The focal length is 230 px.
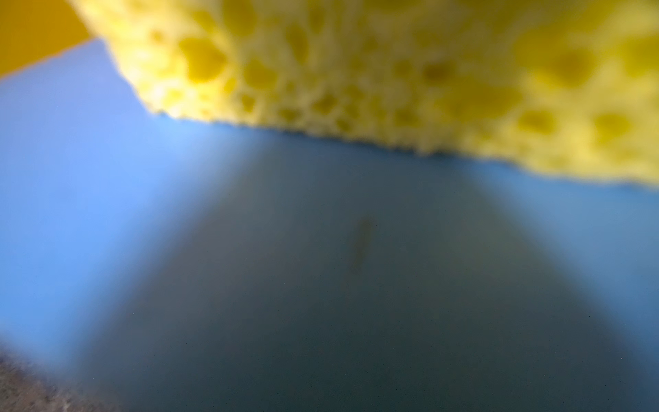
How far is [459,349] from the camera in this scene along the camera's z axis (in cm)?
7.6

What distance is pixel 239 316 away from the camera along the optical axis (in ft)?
0.282

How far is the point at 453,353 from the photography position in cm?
7.5

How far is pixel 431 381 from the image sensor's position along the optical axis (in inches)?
2.78

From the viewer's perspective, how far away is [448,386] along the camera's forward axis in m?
0.068

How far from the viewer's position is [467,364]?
0.238ft
